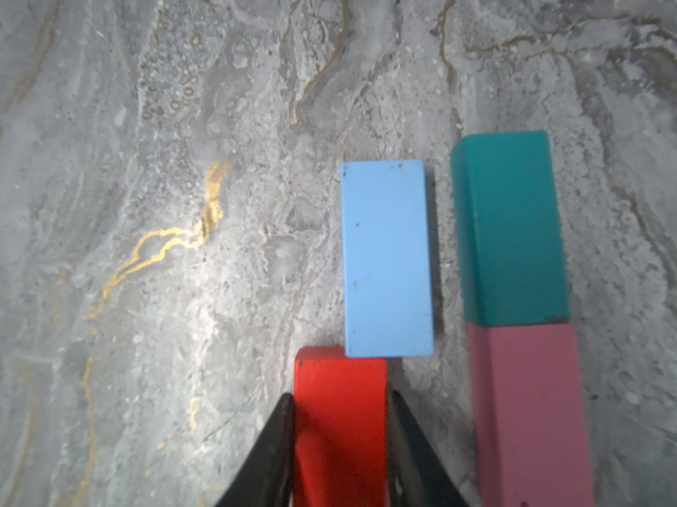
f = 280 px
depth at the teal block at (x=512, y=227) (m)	0.089
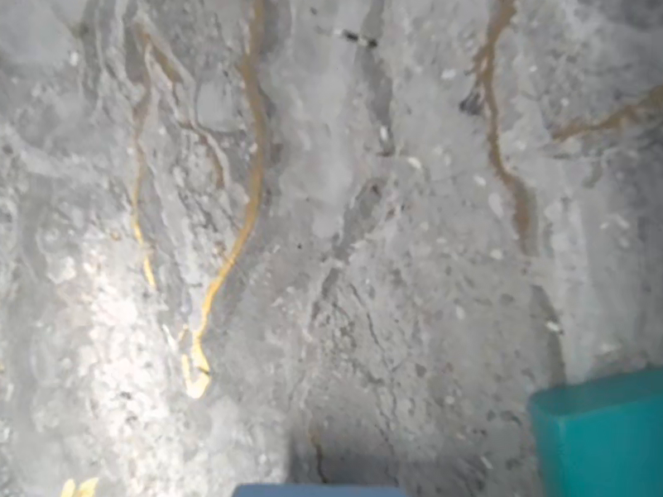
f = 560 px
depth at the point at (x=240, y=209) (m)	0.100
